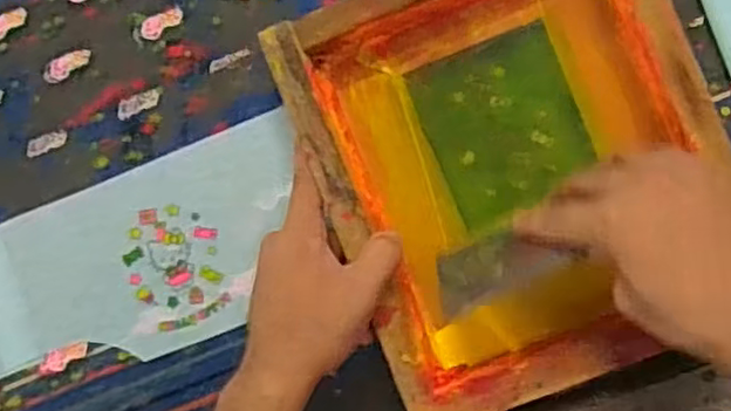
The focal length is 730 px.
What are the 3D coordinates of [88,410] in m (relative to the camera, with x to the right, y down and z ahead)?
(-0.197, 0.147, 0.575)

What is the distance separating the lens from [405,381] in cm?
47.0

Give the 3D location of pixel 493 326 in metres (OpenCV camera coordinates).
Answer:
(0.088, 0.082, 0.499)

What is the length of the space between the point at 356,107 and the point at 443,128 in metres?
0.064

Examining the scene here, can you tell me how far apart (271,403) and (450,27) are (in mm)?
270

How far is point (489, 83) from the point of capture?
1.645ft

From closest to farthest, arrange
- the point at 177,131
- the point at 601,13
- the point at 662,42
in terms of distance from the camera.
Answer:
the point at 662,42
the point at 601,13
the point at 177,131

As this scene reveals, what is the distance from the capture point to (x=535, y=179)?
1.617 ft

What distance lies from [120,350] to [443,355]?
23.9cm

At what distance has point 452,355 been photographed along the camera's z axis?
0.502 metres

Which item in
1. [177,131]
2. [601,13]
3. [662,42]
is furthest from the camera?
[177,131]

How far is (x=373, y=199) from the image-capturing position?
0.504 metres

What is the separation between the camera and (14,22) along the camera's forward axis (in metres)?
0.601

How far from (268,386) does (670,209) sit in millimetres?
246

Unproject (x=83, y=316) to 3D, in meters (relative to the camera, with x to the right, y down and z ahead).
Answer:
(-0.204, 0.080, 0.578)

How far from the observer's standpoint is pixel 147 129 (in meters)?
0.570

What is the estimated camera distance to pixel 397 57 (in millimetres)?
517

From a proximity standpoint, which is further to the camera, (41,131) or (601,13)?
(41,131)

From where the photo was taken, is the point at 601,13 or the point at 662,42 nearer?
the point at 662,42

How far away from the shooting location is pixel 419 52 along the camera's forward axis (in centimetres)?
51.1

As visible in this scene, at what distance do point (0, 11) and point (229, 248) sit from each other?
265 mm

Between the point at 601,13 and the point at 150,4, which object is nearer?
the point at 601,13

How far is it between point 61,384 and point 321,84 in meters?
0.299
